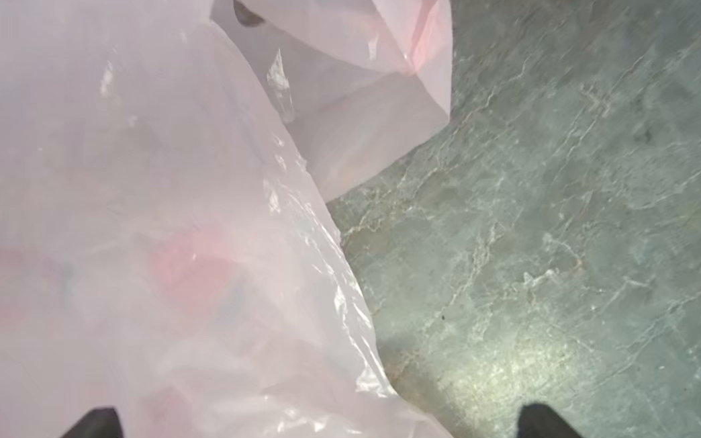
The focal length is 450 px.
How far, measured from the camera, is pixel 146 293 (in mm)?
264

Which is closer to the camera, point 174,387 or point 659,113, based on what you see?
point 174,387

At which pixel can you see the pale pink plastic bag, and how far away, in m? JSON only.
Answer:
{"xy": [47, 233], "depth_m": 0.256}

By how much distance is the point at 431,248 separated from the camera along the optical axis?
283 millimetres

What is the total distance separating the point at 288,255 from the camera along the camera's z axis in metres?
0.27

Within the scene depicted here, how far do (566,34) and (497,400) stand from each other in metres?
0.21

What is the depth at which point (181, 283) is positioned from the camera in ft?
0.87

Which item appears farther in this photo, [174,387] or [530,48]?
[530,48]

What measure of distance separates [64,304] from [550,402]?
0.966 ft

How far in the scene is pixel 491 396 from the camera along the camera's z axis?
0.947 feet

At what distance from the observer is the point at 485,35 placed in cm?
28.2

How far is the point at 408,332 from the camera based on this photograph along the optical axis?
11.17 inches

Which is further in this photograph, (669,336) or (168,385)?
(669,336)

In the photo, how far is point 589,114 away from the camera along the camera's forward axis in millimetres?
288

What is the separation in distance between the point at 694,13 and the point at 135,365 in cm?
39.2

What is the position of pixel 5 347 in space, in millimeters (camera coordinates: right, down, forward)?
(-207, 72, 258)

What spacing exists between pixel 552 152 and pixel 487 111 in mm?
45

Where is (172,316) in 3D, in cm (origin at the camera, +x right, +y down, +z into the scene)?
(-10.6, 5.4, 26.5)
